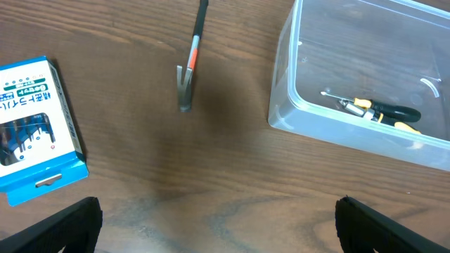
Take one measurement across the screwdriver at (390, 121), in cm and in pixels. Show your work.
Actual size: about 12.9 cm
Endpoints: (340, 103), (419, 132)
Size in the image = sqrt((419 - 340)^2 + (132 - 103)^2) = 84 px
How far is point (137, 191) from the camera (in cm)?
25.2
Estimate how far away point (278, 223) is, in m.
0.266
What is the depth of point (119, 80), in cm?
28.9
